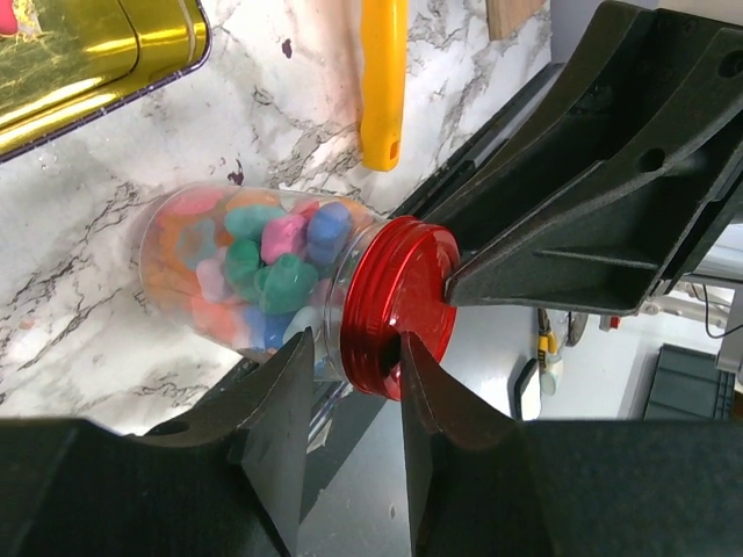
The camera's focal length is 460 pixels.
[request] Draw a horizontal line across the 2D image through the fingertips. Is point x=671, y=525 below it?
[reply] Yes.
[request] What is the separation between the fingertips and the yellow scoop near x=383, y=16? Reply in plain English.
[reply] It measures 204 mm.
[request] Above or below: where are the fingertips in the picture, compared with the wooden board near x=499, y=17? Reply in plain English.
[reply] The fingertips appear below the wooden board near x=499, y=17 in the picture.
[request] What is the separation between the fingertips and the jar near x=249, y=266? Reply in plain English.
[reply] It measures 47 mm.
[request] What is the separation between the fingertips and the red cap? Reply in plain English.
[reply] It measures 25 mm.
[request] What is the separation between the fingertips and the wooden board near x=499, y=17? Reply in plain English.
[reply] It measures 411 mm.
